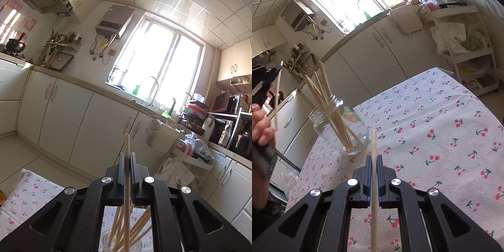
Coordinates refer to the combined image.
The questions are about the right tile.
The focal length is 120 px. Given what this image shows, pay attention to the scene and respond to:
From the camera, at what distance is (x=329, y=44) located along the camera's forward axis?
4.033 ft

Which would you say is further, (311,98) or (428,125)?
(311,98)

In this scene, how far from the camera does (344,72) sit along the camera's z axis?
0.97 m

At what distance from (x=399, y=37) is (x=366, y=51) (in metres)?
0.28

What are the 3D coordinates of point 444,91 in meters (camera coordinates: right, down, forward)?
(0.137, -0.071, 0.211)

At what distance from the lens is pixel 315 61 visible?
1.41 m

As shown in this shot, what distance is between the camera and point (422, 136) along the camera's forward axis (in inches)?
6.90

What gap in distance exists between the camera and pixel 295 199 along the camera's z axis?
0.743 ft

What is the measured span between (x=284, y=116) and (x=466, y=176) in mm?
1412

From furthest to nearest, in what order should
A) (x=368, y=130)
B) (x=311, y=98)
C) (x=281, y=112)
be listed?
(x=311, y=98)
(x=281, y=112)
(x=368, y=130)

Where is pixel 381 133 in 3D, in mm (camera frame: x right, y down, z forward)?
(8, 16, 240)

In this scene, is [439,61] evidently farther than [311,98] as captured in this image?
No

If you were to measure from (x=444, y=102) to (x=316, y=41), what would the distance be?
1798 mm

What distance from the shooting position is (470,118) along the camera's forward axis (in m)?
0.14

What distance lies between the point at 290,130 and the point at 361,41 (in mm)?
1092

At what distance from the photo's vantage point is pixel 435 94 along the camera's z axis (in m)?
0.23

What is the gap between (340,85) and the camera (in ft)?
3.54
